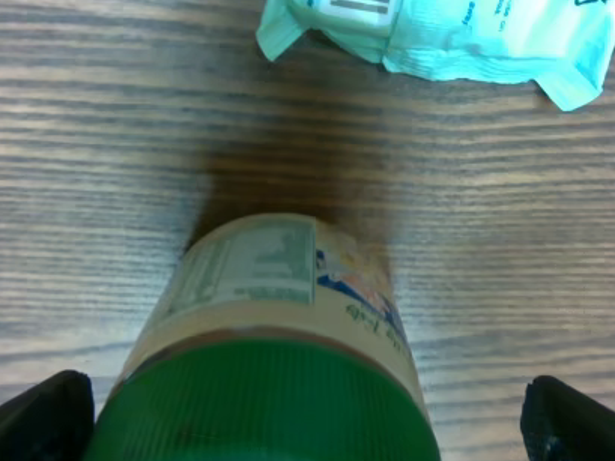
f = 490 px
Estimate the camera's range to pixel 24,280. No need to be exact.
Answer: 15 cm
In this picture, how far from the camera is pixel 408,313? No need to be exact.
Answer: 15 cm
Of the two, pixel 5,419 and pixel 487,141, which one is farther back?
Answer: pixel 487,141
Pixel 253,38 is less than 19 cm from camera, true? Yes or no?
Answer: yes
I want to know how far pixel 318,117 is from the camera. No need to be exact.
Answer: 13 cm
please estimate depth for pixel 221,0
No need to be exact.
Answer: 12 cm
